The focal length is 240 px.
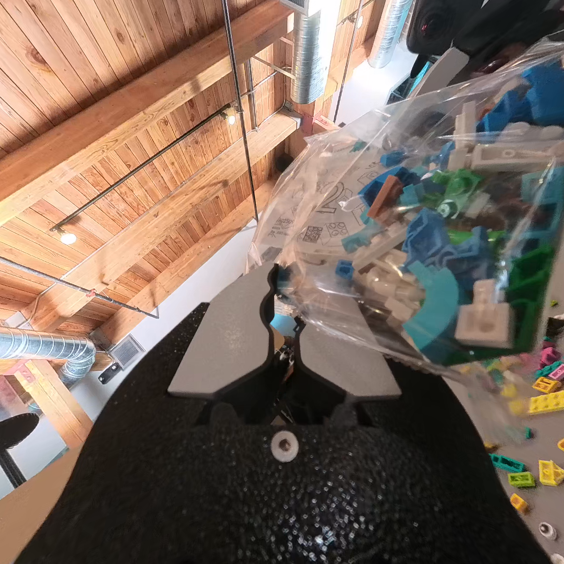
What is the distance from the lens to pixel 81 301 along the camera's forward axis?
2.73 metres

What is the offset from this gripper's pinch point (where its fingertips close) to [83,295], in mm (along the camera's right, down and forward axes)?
(-2292, 160, 2585)

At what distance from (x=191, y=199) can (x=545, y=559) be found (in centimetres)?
355.7

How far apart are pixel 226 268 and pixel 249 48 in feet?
9.51

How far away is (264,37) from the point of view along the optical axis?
2.37m

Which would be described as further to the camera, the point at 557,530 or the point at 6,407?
the point at 6,407

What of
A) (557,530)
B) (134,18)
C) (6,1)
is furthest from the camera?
(134,18)

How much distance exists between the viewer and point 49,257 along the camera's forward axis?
2523 millimetres

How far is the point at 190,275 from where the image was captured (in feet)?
13.69

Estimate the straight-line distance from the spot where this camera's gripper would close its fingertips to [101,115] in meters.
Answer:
2.67

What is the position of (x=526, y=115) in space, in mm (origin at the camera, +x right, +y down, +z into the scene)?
(74, -51, 72)

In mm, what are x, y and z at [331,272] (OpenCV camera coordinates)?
(18, -4, 87)

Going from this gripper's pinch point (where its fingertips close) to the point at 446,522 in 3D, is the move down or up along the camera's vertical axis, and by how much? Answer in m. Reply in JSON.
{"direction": "down", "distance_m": 0.050}

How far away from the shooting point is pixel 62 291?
8.918ft

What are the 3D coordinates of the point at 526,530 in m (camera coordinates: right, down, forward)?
(0.044, 0.045, 0.043)

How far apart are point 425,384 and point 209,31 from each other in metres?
3.40

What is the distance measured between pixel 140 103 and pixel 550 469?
2807 mm

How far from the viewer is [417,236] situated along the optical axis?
0.07 meters

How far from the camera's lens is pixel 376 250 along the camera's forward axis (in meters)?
0.08

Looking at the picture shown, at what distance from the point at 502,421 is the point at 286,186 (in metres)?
0.17

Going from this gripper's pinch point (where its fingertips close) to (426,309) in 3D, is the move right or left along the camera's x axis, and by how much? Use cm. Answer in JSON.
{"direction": "right", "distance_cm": 3.6}

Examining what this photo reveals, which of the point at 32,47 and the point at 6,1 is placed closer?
the point at 6,1

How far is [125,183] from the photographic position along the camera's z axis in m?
2.63

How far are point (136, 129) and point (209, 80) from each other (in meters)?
0.83

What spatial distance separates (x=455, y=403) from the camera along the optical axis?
0.202 ft

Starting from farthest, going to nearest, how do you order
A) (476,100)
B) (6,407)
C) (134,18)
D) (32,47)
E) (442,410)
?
1. (6,407)
2. (134,18)
3. (32,47)
4. (476,100)
5. (442,410)
